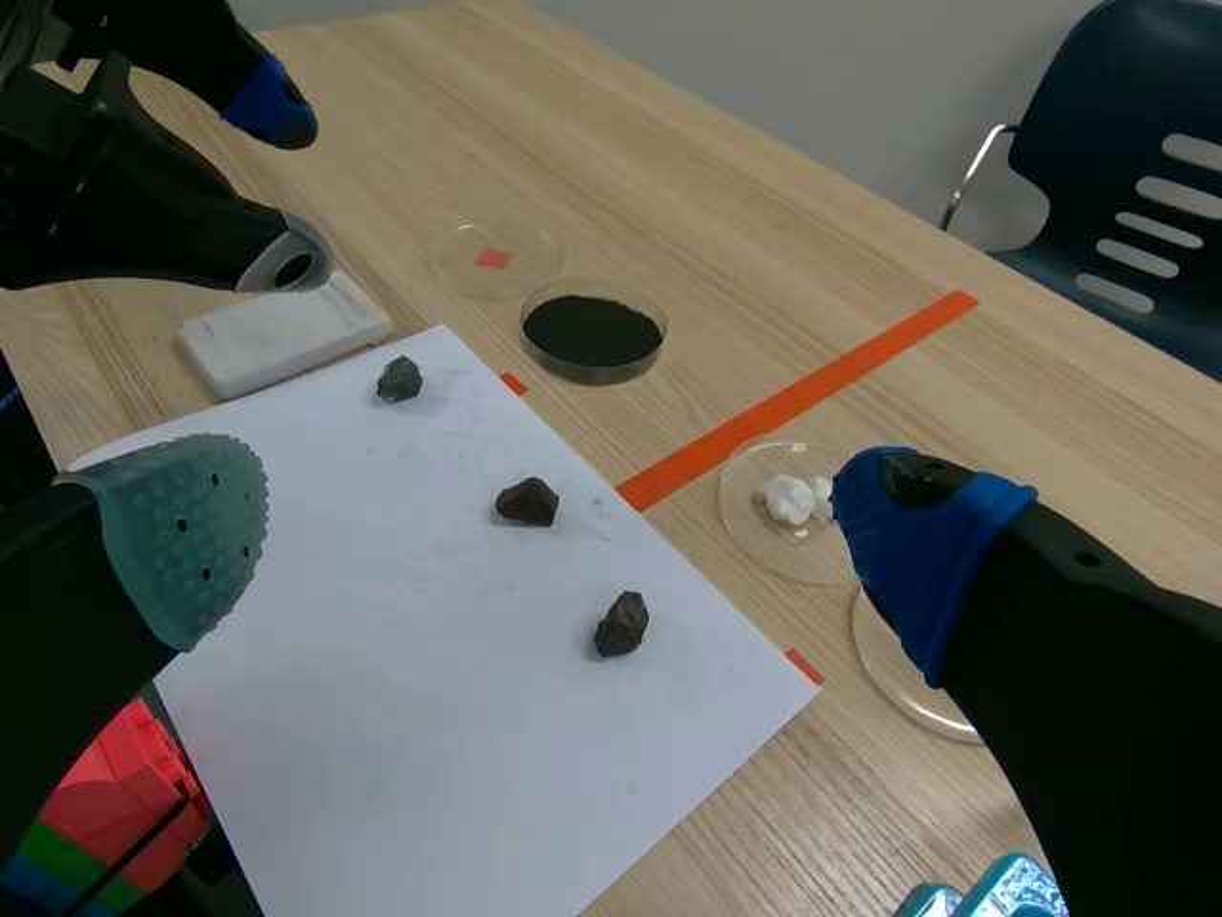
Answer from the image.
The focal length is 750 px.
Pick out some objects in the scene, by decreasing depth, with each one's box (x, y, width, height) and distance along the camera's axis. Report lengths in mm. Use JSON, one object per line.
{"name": "black chair", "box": [941, 0, 281, 380], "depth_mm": 971}
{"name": "clear petri dish", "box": [432, 222, 133, 78], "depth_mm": 502}
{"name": "petri dish with black powder", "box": [521, 279, 145, 105], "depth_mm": 455}
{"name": "dark rock", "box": [376, 357, 46, 46], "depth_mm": 394}
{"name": "orange tape strip", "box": [617, 290, 361, 222], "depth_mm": 389}
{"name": "white cotton ball", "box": [810, 478, 24, 44], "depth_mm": 378}
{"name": "white cotton ball", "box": [760, 476, 55, 49], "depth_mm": 369}
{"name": "clear petri dish", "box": [718, 441, 137, 145], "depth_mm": 366}
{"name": "dark rock", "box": [495, 478, 64, 49], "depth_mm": 350}
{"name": "clear petri dish", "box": [852, 590, 129, 153], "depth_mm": 331}
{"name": "dark rock", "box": [594, 592, 55, 65], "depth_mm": 306}
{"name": "white paper sheet", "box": [78, 329, 737, 588], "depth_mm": 305}

